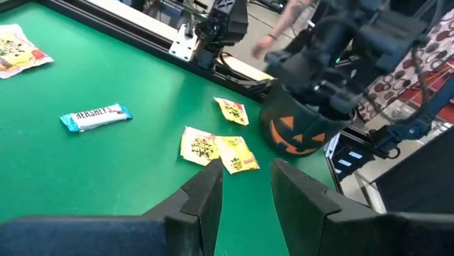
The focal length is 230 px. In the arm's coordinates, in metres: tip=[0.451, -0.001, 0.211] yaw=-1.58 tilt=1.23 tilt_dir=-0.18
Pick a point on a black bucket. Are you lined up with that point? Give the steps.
Black bucket: pixel (301, 124)
Going straight down, the gripper lands: below the picture
Gap right in the picture ≈ 0.188 m
Gap up in the picture ≈ 0.247 m
Picture right, in the arm's axes = (cos(yaw), sin(yaw)) = (cos(-1.58), sin(-1.58)) = (-0.009, -1.000)
Picture up, in the arm's axes = (-sin(yaw), cos(yaw)) = (1.000, -0.009)
Move = gap right * picture right + gap up * picture up = 0.188 * (-0.009, -1.000) + 0.247 * (1.000, -0.009) = (0.245, -0.190) m
New position = tip + move = (0.451, -0.001) + (0.245, -0.190) = (0.696, -0.191) m
Distance to move = sqrt(0.245^2 + (-0.190)^2) = 0.310 m
Lined up (within 0.02 m)? 0.310 >= 0.02, so no
